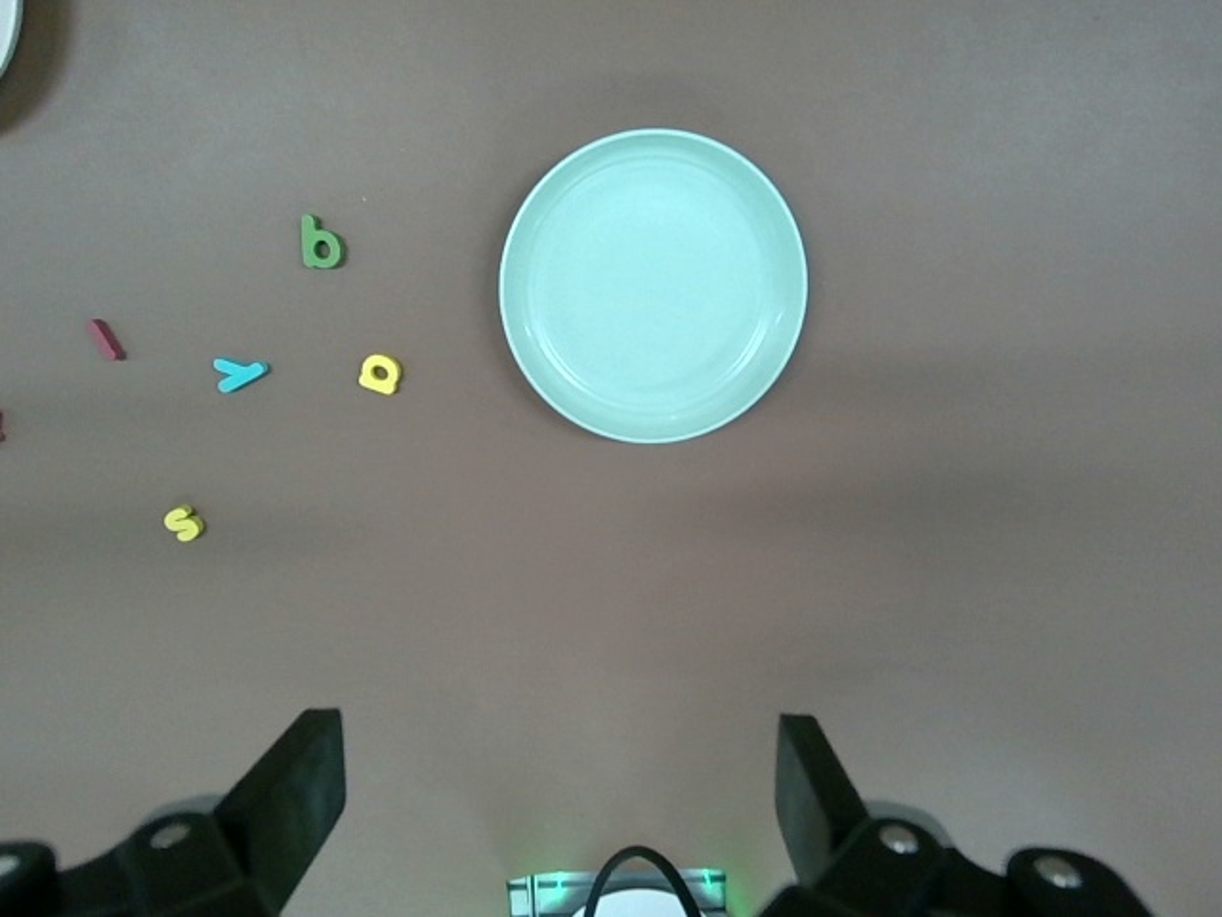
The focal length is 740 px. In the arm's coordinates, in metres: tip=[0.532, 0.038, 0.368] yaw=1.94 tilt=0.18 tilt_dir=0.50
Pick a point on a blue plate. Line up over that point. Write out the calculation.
Blue plate: pixel (655, 262)
Going straight down, the gripper lands at: (582, 396)
Gap right in the picture ≈ 0.050 m
Gap up in the picture ≈ 0.089 m
Picture right, in the arm's axes = (cos(yaw), sin(yaw)) = (cos(1.94), sin(1.94)) = (-0.361, 0.933)
Picture up, in the arm's axes = (-sin(yaw), cos(yaw)) = (-0.933, -0.361)
Move = gap right × picture right + gap up × picture up = 0.050 × (-0.361, 0.933) + 0.089 × (-0.933, -0.361) = (-0.101, 0.015) m
Goal = tip + move = (0.532, 0.038) + (-0.101, 0.015) = (0.431, 0.053) m
Length of the move = √((-0.101)² + 0.015²) = 0.102 m
Lined up before moving (within 0.02 m)? 0.102 ≥ 0.02, so no
